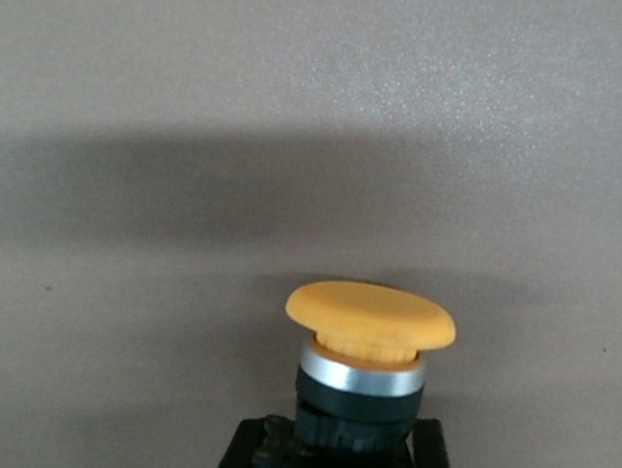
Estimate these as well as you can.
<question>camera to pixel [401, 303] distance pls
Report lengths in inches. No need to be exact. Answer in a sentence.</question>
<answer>It's 6 inches away.</answer>
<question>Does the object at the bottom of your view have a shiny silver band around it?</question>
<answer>Yes, it has a shiny silver band around it.</answer>
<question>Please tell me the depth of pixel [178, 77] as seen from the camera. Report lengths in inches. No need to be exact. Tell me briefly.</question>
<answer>Around 6 inches.</answer>
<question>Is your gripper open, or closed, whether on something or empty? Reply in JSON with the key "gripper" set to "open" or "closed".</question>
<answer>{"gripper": "closed"}</answer>
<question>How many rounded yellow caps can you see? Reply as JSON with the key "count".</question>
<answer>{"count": 1}</answer>
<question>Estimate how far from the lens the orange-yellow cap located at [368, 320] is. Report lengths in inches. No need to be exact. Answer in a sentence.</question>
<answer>It's 5 inches away.</answer>
